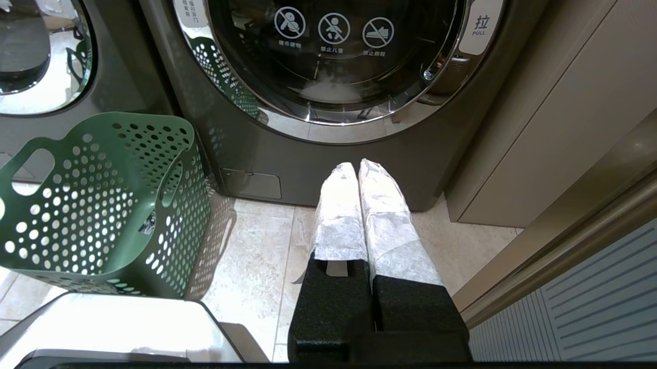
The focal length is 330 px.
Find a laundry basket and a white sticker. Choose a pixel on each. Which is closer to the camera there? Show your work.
Laundry basket: pixel (101, 234), depth ≈ 80.6 cm
White sticker: pixel (478, 28), depth ≈ 53.2 cm
Compare the depths: 53.2 < 80.6
Answer: white sticker
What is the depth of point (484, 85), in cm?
62.7
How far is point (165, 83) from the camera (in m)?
0.74
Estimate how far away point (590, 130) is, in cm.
65.8
